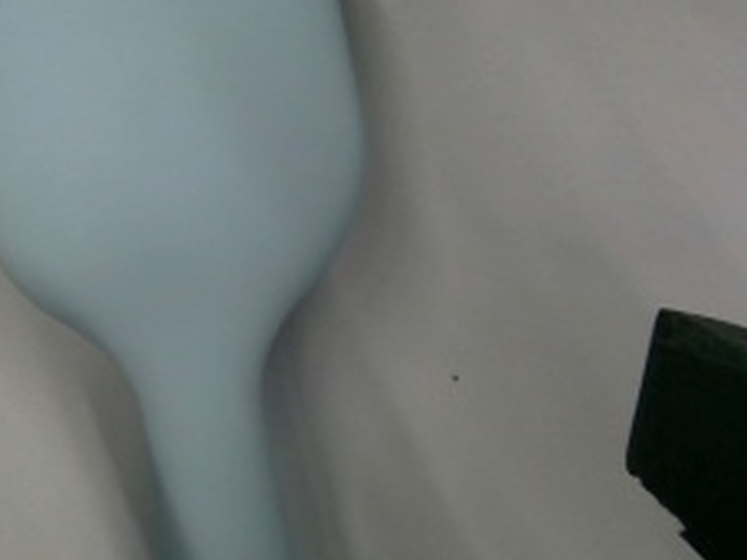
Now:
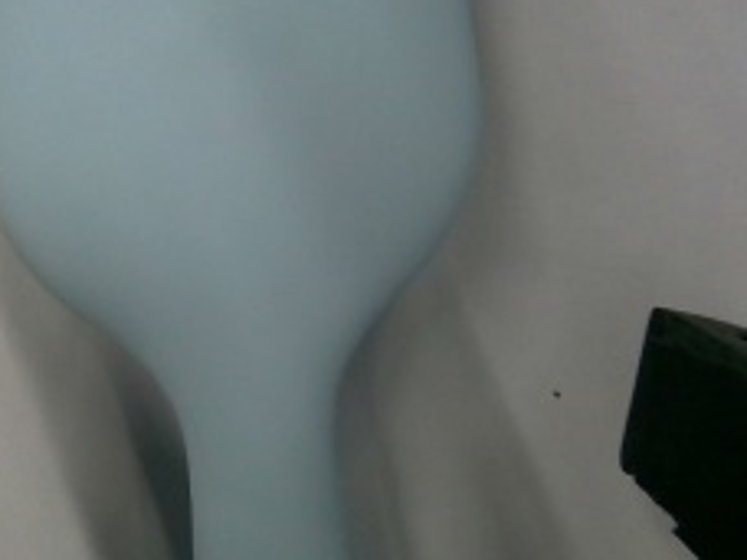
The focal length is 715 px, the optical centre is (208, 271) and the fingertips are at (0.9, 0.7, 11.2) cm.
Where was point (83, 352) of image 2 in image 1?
[53, 353]
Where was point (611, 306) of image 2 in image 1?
[505, 301]
